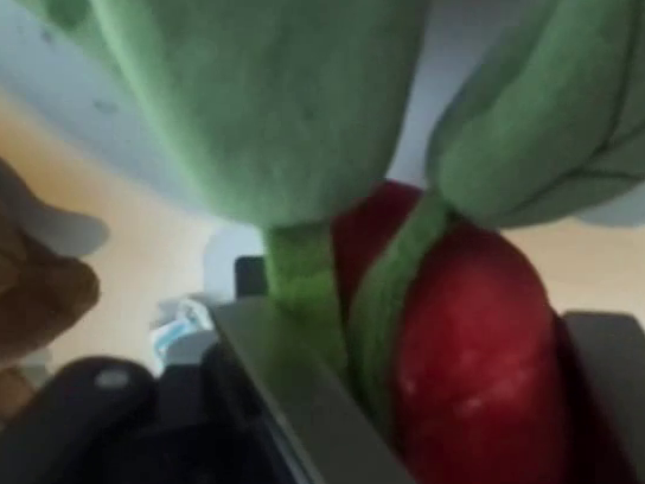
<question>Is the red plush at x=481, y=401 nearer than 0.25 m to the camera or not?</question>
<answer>yes</answer>
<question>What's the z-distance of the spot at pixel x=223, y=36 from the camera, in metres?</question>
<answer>0.113 m</answer>
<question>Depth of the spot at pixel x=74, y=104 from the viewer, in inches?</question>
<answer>6.9 in</answer>
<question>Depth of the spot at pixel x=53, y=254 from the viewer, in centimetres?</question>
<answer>19.9 cm</answer>
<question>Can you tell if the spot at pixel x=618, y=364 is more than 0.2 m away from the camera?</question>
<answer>no</answer>
